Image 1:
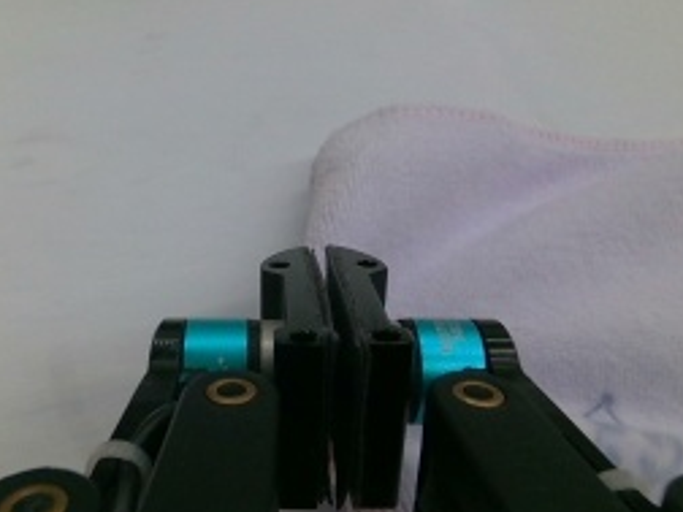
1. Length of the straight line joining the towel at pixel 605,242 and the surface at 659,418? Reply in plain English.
The surface at 659,418 lies at a distance from the towel at pixel 605,242 of about 4.3 centimeters.
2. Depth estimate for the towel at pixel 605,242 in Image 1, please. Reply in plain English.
The towel at pixel 605,242 in Image 1 has a depth from the camera of 14.3 centimeters.
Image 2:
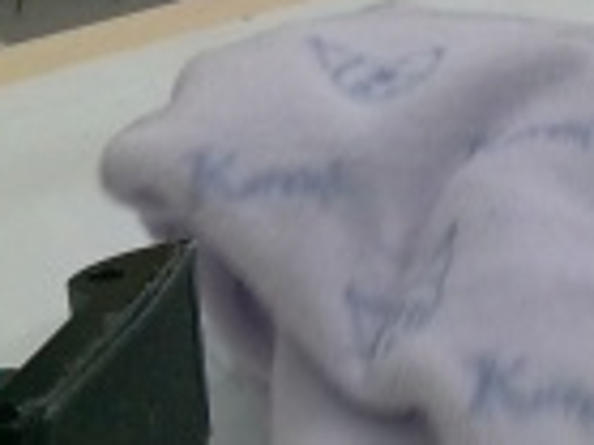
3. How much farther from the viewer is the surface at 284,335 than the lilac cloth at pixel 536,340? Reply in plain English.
The surface at 284,335 is more remote from the camera than the lilac cloth at pixel 536,340 by 3.2 centimeters.
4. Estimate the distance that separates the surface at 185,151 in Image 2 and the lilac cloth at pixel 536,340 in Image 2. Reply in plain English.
distance from the surface at 185,151 in Image 2 to the lilac cloth at pixel 536,340 in Image 2 is roughly 6.9 centimeters
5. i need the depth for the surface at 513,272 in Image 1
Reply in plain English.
The surface at 513,272 in Image 1 lies at roughly 13.5 centimeters from the camera.
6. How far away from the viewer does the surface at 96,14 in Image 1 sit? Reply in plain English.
The distance between the lens and the surface at 96,14 in Image 1 is 18.8 centimeters.
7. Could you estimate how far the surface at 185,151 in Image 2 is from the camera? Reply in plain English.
In camera coordinates, the surface at 185,151 in Image 2 has a depth of 16.4 centimeters.
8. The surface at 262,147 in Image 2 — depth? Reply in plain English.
The surface at 262,147 in Image 2 lies at roughly 16.4 centimeters from the camera.
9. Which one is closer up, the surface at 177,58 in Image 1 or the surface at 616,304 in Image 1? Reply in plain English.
In the depth comparison of the surface at 177,58 in Image 1 and the surface at 616,304 in Image 1, the closer one is the surface at 616,304 in Image 1.
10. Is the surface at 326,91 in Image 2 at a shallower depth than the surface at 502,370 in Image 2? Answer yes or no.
No.
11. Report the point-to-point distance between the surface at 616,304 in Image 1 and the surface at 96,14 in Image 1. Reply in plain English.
The estimated distance from the surface at 96,14 in Image 1 to the surface at 616,304 in Image 1 is 17.5 centimeters.
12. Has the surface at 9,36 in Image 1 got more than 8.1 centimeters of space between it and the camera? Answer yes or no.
Yes.
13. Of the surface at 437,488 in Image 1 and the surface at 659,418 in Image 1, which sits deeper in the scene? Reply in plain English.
Of the two, the surface at 437,488 in Image 1 and the surface at 659,418 in Image 1, the farther is the surface at 659,418 in Image 1.
